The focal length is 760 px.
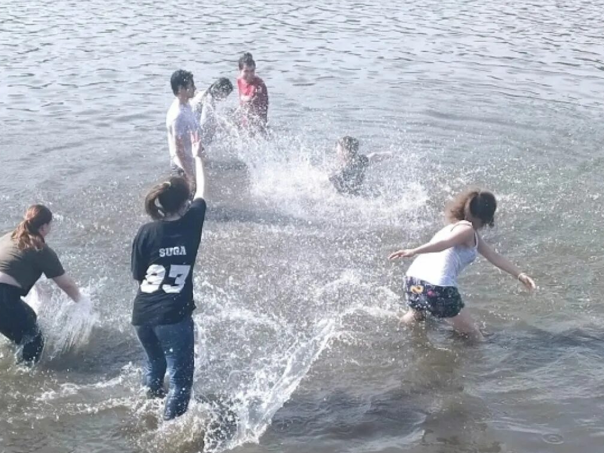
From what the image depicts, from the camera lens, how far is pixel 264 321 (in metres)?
7.64

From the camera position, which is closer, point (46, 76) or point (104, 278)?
point (104, 278)

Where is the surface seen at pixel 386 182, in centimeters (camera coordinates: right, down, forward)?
(129, -67, 1157)

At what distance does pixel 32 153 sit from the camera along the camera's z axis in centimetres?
1273

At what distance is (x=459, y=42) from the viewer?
74.8ft

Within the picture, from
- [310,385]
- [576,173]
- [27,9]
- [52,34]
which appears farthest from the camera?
[27,9]

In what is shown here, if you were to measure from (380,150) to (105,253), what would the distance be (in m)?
5.59

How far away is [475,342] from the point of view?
729 cm

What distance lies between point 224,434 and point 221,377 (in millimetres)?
838

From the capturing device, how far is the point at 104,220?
10154 millimetres

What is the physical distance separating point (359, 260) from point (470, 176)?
11.4 feet

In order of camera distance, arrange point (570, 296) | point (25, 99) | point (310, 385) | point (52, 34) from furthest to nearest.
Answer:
point (52, 34) → point (25, 99) → point (570, 296) → point (310, 385)

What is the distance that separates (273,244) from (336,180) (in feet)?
6.53

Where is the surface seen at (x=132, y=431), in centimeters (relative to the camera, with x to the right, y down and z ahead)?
(-134, 161, 596)

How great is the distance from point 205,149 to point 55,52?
33.0 ft

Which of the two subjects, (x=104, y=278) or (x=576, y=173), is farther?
(x=576, y=173)

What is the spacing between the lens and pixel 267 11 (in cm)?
2791

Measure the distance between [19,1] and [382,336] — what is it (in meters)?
26.3

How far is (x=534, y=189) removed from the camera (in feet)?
36.7

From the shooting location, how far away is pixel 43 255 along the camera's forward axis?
645 cm

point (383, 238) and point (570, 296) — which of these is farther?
point (383, 238)

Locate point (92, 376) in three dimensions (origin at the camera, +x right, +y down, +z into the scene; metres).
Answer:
(-1.87, 1.34, 6.75)

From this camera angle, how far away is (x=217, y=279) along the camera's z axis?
28.1 feet
